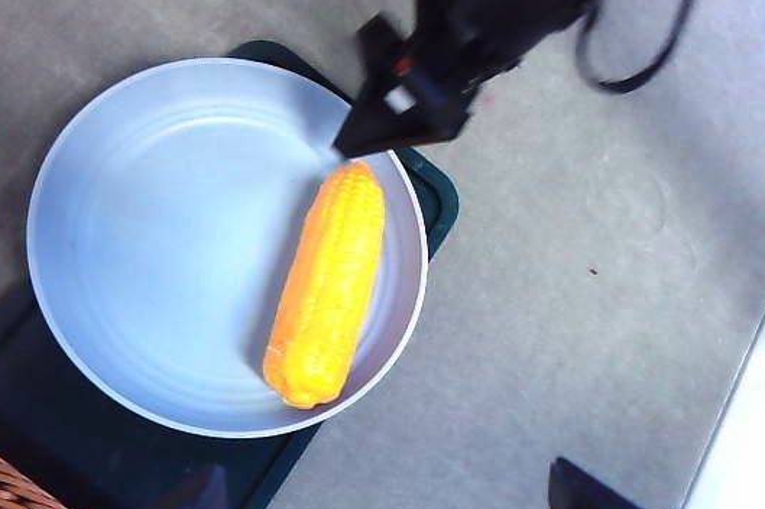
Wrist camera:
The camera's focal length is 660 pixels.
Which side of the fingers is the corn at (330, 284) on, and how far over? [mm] Left 31 mm
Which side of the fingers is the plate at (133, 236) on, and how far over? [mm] Left 137 mm
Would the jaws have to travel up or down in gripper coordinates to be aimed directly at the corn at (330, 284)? Down
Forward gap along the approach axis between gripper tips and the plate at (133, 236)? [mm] 239 mm
